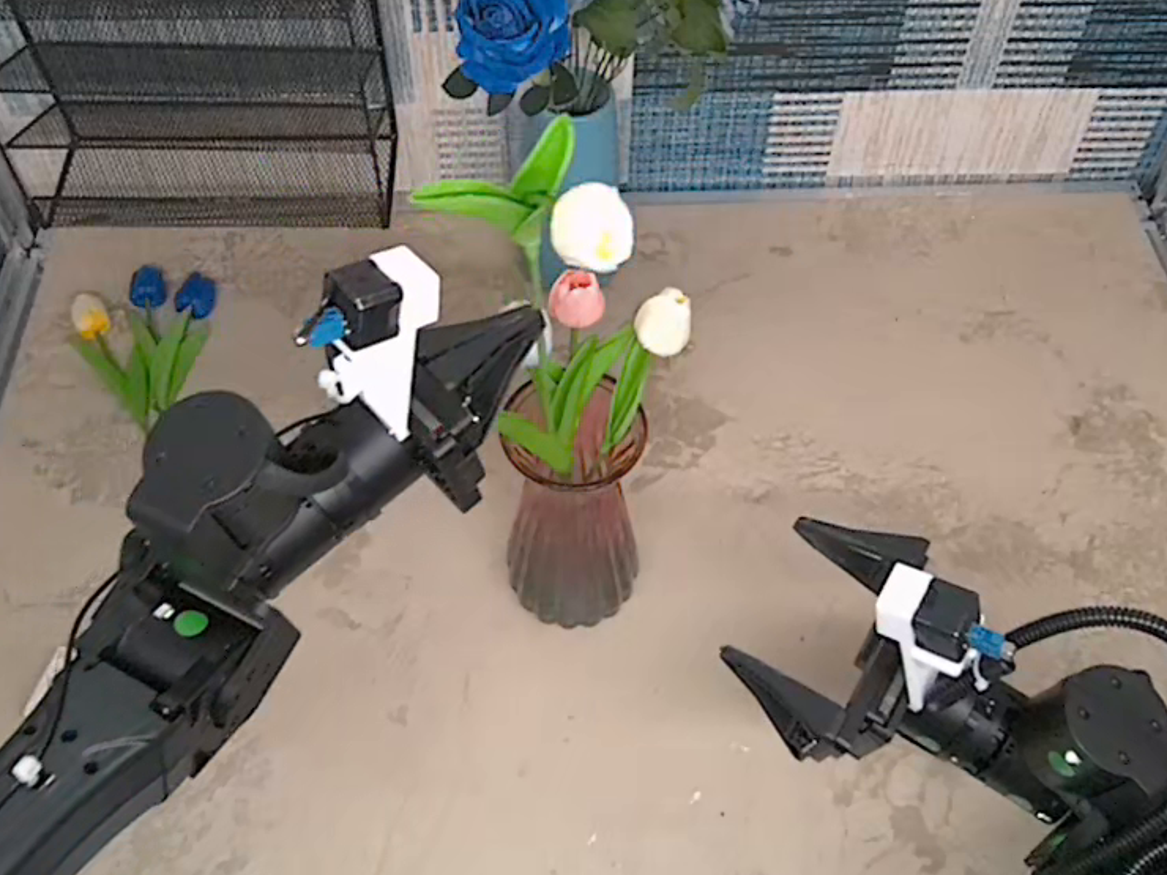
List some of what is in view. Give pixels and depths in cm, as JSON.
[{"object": "dark blue rose", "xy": [514, 24], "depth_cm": 71.7}, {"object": "dark red glass vase", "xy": [573, 543], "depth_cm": 96.1}, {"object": "black wire shelf rack", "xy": [160, 51], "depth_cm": 113.1}]
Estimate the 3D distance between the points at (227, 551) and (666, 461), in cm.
55.5
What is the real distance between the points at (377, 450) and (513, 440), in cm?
20.4
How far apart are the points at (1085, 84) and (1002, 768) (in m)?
0.769
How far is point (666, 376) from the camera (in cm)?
109.8
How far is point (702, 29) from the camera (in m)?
0.903
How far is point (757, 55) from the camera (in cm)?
116.2
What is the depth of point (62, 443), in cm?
104.8
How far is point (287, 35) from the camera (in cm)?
112.6
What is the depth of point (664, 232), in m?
1.212
